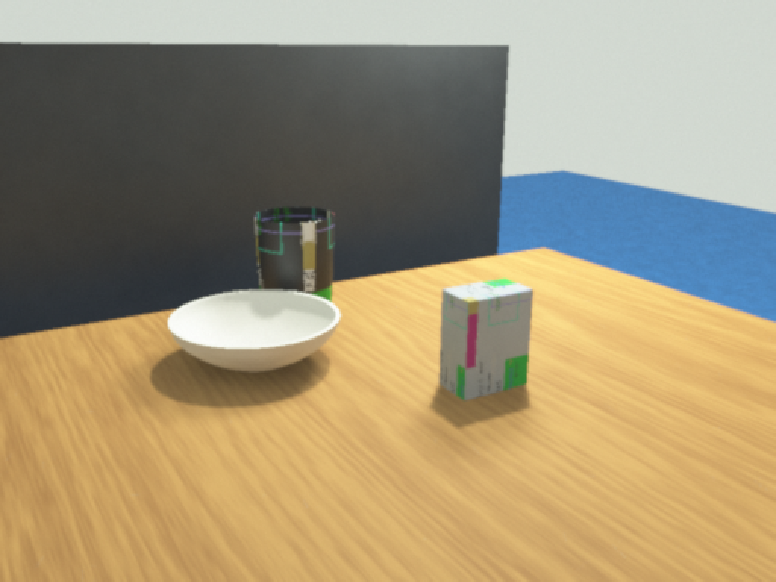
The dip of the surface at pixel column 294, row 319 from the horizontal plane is 41 deg.
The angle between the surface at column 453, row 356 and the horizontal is 90 deg.
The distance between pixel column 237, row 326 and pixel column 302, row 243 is 0.12 metres.
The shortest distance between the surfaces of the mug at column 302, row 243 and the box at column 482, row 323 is 0.22 metres.
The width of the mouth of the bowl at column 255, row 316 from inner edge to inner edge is 0.17 metres.
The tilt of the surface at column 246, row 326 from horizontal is 34 deg.
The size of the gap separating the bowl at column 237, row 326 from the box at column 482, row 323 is 0.11 metres.
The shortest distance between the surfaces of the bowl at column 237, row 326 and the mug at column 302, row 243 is 0.02 metres.
